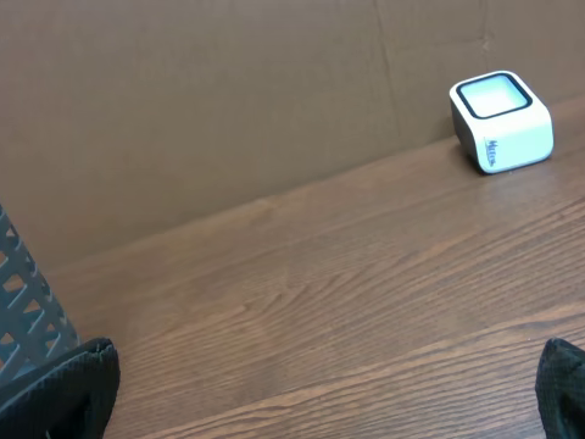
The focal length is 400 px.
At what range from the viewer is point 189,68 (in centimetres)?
56.4

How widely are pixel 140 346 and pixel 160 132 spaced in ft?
1.064

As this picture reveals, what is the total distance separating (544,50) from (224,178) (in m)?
0.521

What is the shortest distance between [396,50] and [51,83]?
19.07 inches

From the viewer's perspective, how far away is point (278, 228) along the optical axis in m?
0.531

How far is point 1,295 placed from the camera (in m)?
0.259

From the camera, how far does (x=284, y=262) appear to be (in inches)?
17.93

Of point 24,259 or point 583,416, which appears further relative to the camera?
point 24,259

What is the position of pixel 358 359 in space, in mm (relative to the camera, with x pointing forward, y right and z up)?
(303, 52, -108)

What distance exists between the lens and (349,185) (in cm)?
57.1

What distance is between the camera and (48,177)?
629 millimetres

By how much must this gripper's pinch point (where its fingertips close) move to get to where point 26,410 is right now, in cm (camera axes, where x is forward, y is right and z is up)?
(-2.6, -5.1, 0.2)

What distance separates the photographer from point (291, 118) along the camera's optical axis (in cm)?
59.7

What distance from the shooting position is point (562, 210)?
36.8cm

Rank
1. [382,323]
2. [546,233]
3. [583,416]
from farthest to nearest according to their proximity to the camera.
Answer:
[546,233]
[382,323]
[583,416]

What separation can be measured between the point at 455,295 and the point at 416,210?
0.501 feet

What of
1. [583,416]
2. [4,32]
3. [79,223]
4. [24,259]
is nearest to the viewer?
[583,416]

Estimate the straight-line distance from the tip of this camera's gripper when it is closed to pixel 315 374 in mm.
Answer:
227

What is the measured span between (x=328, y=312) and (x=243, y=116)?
351 mm

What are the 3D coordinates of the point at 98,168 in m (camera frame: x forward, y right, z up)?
(0.625, -0.295, 0.077)

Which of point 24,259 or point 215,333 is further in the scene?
point 215,333

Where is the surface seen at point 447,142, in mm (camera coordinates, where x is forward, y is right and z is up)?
(588, 238, 118)

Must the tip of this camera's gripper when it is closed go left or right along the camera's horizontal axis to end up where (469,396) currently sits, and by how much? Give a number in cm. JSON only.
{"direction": "right", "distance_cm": 10.8}

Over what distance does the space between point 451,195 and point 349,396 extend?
27.9 cm

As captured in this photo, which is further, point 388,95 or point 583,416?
point 388,95

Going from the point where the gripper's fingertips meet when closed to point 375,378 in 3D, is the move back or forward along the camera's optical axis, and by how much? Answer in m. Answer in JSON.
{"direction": "forward", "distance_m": 0.188}

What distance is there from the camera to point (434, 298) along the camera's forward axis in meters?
0.330
